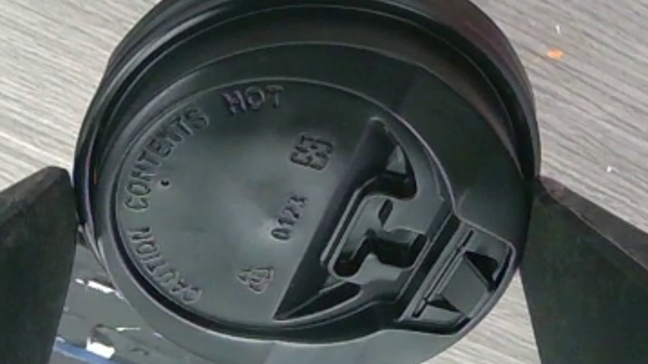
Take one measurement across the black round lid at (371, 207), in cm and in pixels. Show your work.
Actual size ≈ 7.6 cm
Endpoints: (99, 139), (523, 245)
Size in the image = sqrt((523 - 99)^2 + (245 - 139)^2) = 437 px
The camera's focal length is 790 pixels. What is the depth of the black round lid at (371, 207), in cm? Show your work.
Distance from the camera = focal length * actual size / size in the image = 790 * 7.6 / 437 = 13.7 cm
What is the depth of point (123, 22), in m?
0.244
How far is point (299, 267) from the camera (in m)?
0.142
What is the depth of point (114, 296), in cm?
31.4
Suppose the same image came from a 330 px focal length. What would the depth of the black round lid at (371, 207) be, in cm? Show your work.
Distance from the camera = focal length * actual size / size in the image = 330 * 7.6 / 437 = 5.7 cm
